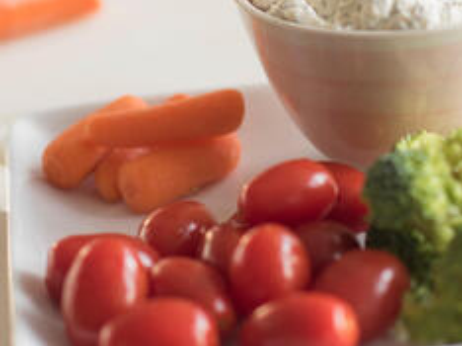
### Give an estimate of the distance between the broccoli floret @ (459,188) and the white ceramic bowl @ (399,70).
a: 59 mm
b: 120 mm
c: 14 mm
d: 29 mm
a

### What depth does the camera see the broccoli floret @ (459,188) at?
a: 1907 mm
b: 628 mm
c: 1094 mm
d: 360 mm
b

